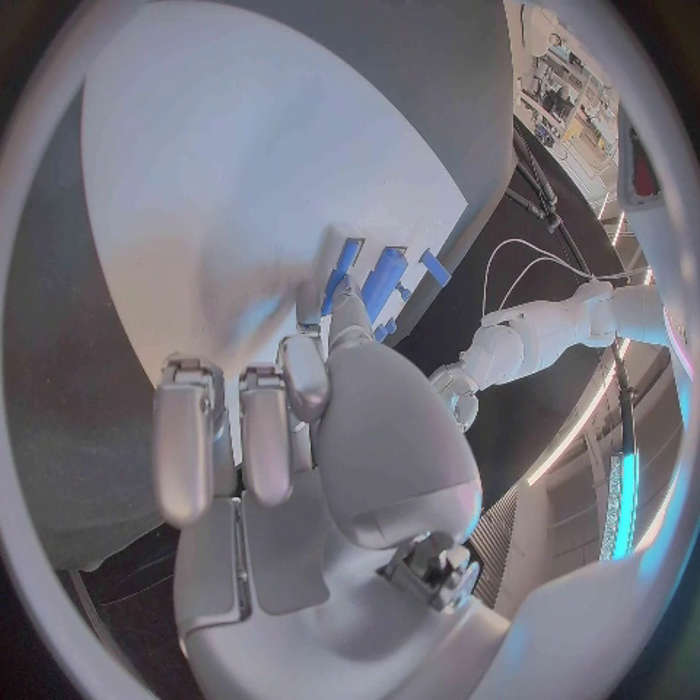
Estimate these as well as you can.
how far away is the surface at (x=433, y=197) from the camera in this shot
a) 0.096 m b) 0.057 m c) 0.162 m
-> c
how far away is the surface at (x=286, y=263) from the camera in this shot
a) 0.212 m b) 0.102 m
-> b
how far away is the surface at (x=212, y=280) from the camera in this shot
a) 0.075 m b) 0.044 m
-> a
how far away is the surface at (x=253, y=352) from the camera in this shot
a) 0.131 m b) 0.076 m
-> a
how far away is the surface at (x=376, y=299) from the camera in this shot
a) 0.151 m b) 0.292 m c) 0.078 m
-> a
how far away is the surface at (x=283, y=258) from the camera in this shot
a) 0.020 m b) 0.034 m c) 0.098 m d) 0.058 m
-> c
